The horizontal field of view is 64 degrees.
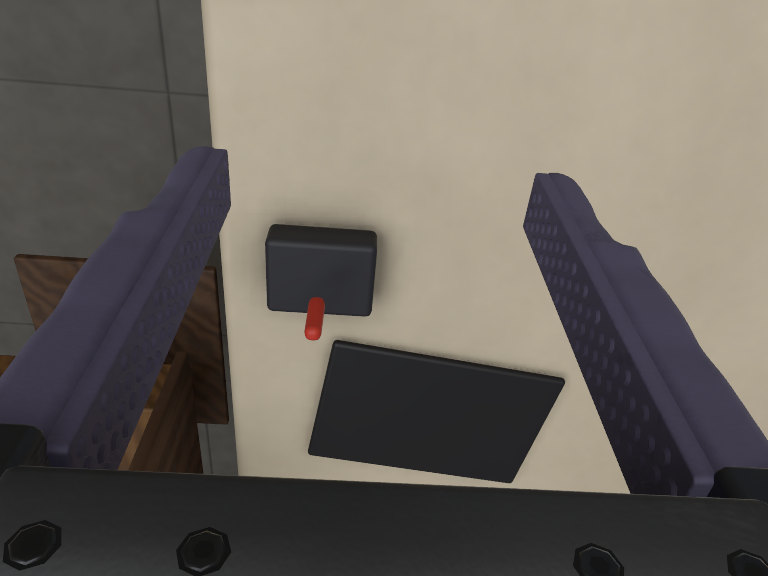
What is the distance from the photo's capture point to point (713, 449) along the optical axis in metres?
0.085

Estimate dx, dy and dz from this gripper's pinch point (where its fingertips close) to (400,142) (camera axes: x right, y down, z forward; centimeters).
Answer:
(1.5, -9.7, 35.6)

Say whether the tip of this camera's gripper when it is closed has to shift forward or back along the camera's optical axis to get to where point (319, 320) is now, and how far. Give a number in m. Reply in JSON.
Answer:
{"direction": "forward", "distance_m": 0.337}

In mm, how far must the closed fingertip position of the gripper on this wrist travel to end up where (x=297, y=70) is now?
359

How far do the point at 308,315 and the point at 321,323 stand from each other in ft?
0.046

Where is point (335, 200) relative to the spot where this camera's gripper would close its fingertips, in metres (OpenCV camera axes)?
(-0.043, -0.052, 0.386)

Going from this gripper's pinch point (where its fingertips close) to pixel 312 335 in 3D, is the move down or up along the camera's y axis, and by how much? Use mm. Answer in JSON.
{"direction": "down", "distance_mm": 65}

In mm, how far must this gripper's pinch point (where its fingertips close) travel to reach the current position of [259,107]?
373

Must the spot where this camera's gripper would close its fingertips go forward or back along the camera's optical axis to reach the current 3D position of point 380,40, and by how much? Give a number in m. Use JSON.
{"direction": "forward", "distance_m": 0.309}

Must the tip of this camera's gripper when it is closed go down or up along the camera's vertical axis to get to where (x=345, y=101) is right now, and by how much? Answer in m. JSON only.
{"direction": "up", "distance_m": 0.126}

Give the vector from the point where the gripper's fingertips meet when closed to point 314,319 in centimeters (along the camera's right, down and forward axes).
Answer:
(-5.6, 5.3, 33.6)

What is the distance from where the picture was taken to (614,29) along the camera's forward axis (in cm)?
47.2

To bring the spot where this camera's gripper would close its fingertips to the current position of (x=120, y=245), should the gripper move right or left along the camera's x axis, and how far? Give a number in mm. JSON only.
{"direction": "left", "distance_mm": 49}

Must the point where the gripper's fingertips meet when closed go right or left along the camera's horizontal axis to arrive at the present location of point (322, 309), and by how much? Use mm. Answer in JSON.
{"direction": "left", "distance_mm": 51}

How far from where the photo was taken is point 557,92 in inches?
19.64

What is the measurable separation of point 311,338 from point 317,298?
4.4 centimetres

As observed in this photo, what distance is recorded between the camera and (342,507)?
6.1cm

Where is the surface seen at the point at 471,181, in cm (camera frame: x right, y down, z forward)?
(7.8, -9.5, 54.3)

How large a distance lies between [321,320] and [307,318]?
1.2cm

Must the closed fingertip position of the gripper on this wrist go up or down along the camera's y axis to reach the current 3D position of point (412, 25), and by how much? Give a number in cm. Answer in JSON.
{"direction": "up", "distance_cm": 17.4}
